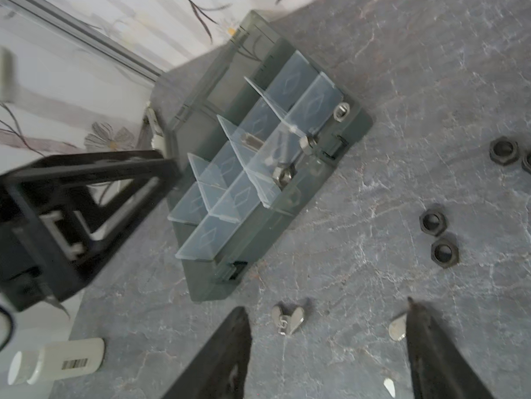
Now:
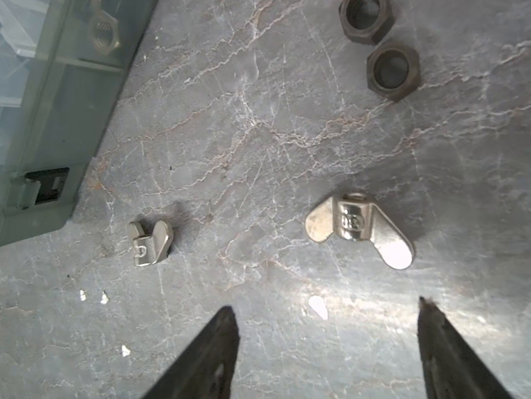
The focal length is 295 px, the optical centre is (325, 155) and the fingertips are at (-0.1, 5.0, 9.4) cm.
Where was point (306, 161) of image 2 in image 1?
[392, 290]
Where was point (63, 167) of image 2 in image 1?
[245, 261]
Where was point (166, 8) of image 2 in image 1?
[325, 189]
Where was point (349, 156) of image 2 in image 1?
[417, 293]
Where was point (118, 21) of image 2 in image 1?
[301, 192]
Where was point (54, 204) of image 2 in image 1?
[233, 282]
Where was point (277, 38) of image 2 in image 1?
[385, 220]
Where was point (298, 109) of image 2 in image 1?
[391, 260]
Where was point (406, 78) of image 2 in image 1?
[451, 257]
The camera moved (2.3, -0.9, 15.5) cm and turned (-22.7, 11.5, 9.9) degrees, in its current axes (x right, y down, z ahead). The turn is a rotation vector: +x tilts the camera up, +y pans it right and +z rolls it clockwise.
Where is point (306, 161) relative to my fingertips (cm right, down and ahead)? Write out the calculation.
In image 1: (392, 290)
Lens distortion: small
With the camera's turn undone = (392, 290) rotated by (22.7, -11.5, -9.9) degrees = (338, 156)
Disparity in x = 338 - 306 = 32 px
Pixels from centre = 338 - 325 = 13 px
Depth = (focal length * move right - pixels from centre * move ahead) / disparity = (295 * 2.3 - 13 * 15.5) / 32 = (678.5 - 201.5) / 32 = 477 / 32 = 14.9 cm
Right of the camera = (x - centre x) * depth / focal length = (306 - 325) * 14.9 / 295 = -1.0 cm
Down from the camera = (y - centre y) * depth / focal length = (161 - 155) * 14.9 / 295 = 0.3 cm
From the fingertips = (right, down, depth) - fingertips = (-1.0, 0.3, 14.9) - (-0.1, 5.0, 9.4) = (-0.9, -4.7, 5.5) cm
Between the fingers? no
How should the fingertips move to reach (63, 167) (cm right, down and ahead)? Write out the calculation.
In image 1: (245, 261)
Lens distortion: small
With the camera's turn undone = (245, 261) rotated by (22.7, -11.5, -9.9) degrees = (195, 160)
Disparity in x = 195 - 63 = 132 px
Pixels from centre = 195 - 325 = -130 px
Depth = (focal length * move right - pixels from centre * move ahead) / disparity = (295 * 2.3 - (-130) * 15.5) / 132 = (678.5 - (-2015)) / 132 = 2693.5 / 132 = 20.4 cm
Right of the camera: about -18.3 cm
Down from the camera: about 0.8 cm
From the fingertips = (right, down, depth) - fingertips = (-18.3, 0.8, 20.4) - (-0.1, 5.0, 9.4) = (-18.2, -4.2, 11.0) cm
Between the fingers? no
